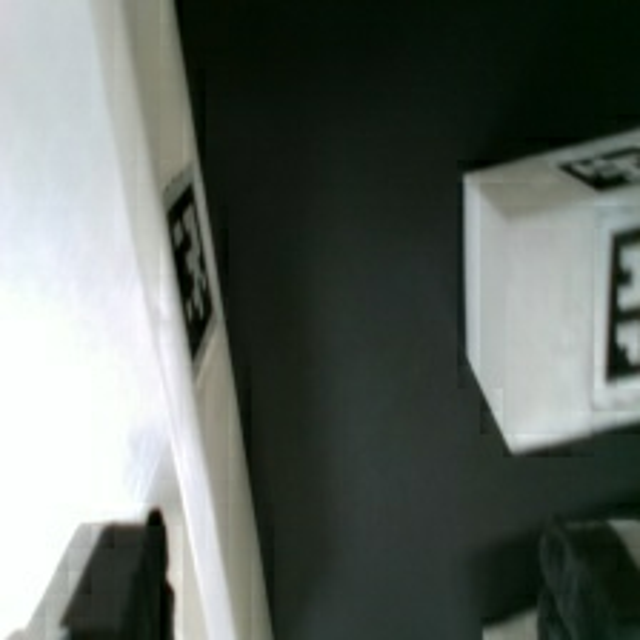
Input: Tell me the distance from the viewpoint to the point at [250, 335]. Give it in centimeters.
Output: 12.0
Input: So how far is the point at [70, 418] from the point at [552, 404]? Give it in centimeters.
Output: 11.9
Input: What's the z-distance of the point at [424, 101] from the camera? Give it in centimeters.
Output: 11.0
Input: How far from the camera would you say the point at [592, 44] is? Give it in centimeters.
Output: 10.8
